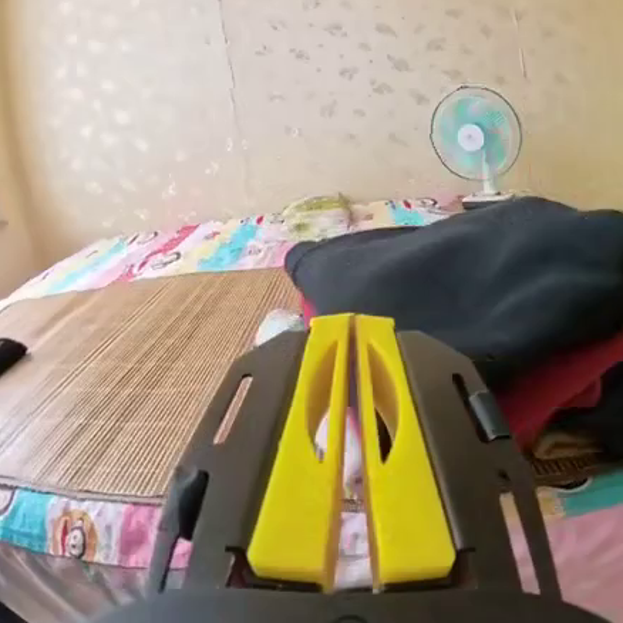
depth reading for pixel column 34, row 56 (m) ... 1.7
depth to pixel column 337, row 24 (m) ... 1.5
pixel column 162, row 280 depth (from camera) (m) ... 1.2
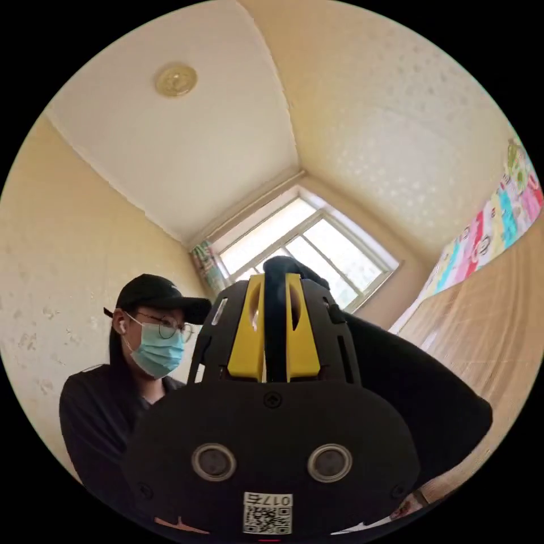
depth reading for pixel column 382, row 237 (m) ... 1.7
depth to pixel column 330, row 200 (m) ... 2.1
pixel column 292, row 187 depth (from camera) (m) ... 2.3
